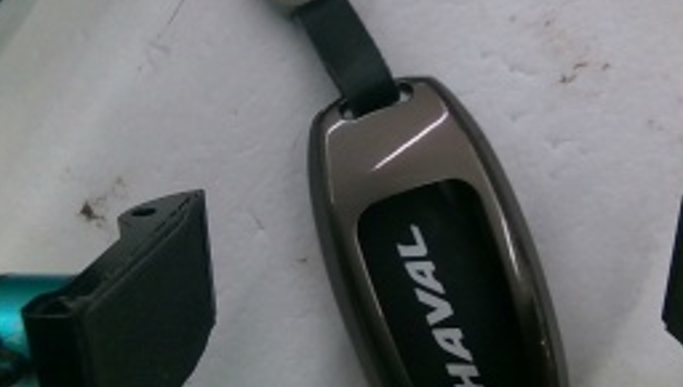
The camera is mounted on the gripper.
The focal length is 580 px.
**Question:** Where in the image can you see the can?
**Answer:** The camera can't see the can from here.

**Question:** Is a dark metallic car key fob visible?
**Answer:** Yes

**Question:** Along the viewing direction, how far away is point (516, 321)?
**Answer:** 111 mm

